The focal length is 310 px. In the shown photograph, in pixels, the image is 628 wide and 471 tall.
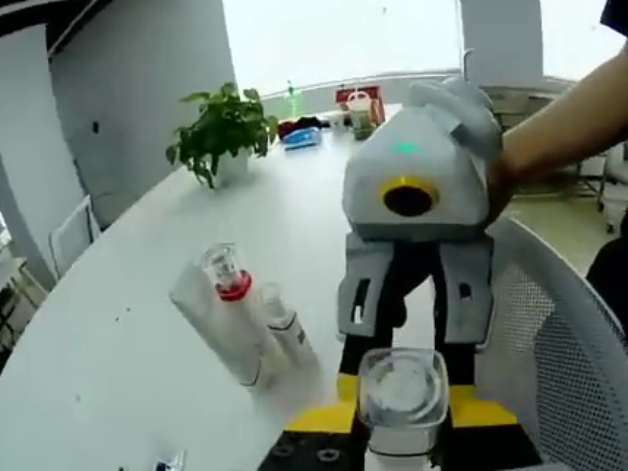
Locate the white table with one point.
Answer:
(97,376)

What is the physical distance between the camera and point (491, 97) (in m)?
1.707

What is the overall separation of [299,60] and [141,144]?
1757 mm

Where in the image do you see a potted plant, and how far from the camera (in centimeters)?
(220, 127), 91.4 centimeters

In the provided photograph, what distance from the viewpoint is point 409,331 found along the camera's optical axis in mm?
371

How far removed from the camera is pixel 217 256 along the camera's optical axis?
315 mm

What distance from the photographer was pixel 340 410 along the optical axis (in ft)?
0.319

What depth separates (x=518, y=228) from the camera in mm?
255

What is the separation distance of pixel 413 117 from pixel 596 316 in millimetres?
194

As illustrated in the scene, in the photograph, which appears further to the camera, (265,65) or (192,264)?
(265,65)

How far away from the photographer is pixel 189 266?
0.272 metres

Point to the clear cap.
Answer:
[403, 398]

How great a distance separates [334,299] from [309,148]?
0.857 m

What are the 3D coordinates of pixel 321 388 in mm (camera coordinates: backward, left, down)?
(-336, -2, 180)

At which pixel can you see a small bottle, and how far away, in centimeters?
[284,322], 31.9 centimeters

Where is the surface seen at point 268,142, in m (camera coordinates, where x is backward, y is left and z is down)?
(-1.100, 0.176, -0.339)

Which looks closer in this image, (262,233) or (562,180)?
(262,233)

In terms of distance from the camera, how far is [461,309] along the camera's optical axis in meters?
0.147

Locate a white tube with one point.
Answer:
[223,316]

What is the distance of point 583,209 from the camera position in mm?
1661

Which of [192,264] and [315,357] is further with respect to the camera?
[315,357]

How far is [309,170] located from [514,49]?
6.603 feet
